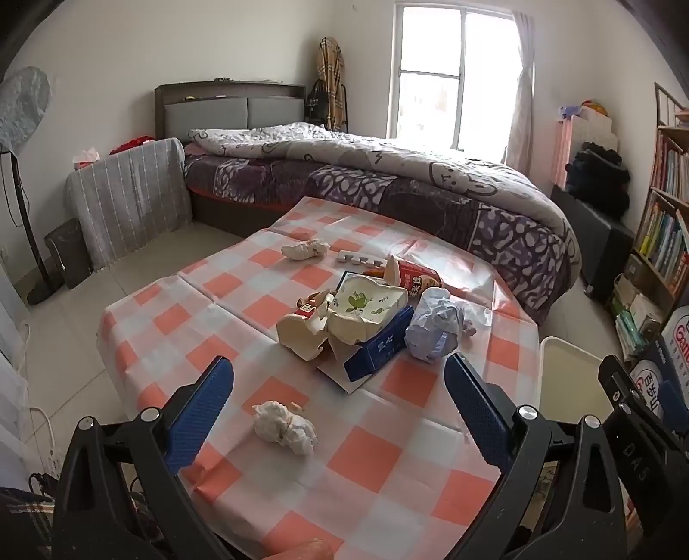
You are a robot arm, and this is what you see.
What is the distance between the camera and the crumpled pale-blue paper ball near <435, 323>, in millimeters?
Estimated at 279 mm.
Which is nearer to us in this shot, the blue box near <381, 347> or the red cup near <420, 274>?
That would be the blue box.
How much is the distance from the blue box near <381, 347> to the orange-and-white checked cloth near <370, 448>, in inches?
It's about 4.8 in.
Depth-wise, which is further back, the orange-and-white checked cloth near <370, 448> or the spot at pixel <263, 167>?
The spot at pixel <263, 167> is further.
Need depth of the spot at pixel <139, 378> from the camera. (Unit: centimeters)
The spot at pixel <139, 378> sits about 26.2 cm away.
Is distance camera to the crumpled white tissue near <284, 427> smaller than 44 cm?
yep
